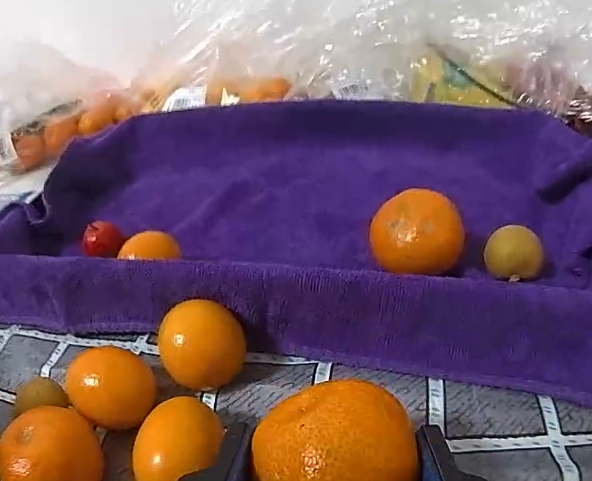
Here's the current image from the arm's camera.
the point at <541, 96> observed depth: 30 centimetres
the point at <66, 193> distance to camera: 29 centimetres
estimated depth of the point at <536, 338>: 14 centimetres
